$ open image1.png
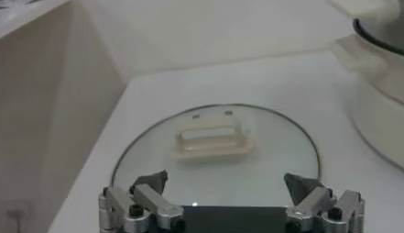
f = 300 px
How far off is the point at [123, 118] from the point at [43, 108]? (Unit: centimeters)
~35 cm
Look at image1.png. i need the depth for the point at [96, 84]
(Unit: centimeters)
~74 cm
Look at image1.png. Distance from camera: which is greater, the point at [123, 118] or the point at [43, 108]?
The point at [43, 108]
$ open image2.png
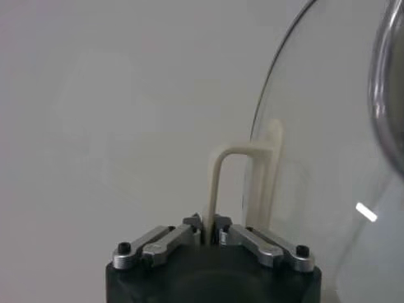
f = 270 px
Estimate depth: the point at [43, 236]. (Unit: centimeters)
~51 cm
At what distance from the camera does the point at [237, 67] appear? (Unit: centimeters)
~46 cm
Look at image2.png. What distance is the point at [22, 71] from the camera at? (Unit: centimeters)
~47 cm
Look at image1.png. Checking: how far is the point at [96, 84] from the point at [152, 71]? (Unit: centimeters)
~14 cm
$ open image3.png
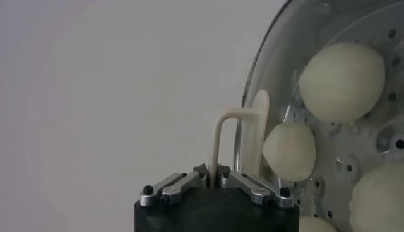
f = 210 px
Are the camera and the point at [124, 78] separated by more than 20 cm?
Yes
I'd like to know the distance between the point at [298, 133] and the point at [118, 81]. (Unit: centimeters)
~37 cm
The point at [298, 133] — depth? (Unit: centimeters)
~26 cm
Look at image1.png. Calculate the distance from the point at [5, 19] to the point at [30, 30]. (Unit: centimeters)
~23 cm
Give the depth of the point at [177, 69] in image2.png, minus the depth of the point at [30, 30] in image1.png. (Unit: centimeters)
-20 cm
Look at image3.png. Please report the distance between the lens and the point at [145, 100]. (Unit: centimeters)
~46 cm
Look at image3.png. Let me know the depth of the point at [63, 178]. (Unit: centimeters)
~49 cm
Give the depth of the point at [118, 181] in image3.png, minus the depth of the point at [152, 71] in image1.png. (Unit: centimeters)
-20 cm
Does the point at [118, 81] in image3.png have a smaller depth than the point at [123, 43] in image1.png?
Yes
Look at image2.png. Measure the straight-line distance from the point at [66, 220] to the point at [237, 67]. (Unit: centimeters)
~42 cm
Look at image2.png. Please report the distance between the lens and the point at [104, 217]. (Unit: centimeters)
~50 cm
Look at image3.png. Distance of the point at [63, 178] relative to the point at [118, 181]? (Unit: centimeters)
~13 cm
